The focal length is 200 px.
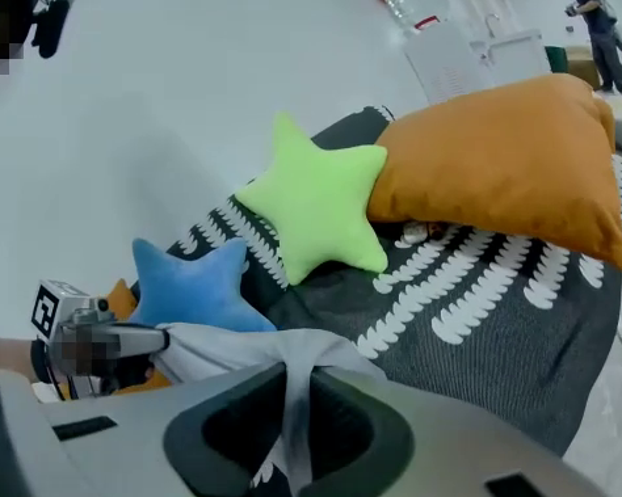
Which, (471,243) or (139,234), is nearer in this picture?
(471,243)

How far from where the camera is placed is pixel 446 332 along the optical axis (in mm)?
214

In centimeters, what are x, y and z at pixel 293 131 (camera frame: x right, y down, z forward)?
(-3.2, -24.0, 37.9)

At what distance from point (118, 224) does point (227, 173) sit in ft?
1.151

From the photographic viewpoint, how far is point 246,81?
491 millimetres

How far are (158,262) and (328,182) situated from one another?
0.371m

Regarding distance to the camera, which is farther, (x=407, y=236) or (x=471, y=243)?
(x=407, y=236)

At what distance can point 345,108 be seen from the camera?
0.635 m

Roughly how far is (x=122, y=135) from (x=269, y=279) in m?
0.587

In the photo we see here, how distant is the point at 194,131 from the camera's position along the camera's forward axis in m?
0.466

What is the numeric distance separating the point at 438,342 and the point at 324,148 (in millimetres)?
548

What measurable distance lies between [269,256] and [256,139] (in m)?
0.352

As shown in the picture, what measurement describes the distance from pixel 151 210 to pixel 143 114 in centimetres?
28.0

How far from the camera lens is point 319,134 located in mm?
585

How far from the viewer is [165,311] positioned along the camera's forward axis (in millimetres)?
315

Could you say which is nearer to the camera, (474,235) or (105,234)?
(474,235)

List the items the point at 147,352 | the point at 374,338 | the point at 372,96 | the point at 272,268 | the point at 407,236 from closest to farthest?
the point at 147,352 → the point at 374,338 → the point at 407,236 → the point at 272,268 → the point at 372,96

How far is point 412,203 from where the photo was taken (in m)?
0.311

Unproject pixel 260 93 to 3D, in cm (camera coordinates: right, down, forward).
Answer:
(-14.2, -47.5, 51.6)

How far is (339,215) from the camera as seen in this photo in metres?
0.373

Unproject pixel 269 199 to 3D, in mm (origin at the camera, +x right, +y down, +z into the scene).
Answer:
(-86, -103, 408)

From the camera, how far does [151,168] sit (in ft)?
1.425

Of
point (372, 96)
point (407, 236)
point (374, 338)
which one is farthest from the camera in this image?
point (372, 96)
